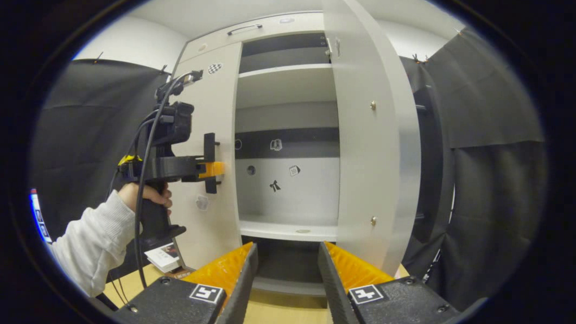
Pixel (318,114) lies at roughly 58.6 centimetres from the camera.
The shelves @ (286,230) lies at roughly 39.8 centimetres from the camera.
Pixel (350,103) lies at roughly 20.2 centimetres from the camera.
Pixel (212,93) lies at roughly 39.2 centimetres from the camera.
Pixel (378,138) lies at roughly 11.1 centimetres from the camera.
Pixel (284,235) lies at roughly 36.4 centimetres from the camera.
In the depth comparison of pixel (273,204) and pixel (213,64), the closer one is pixel (213,64).
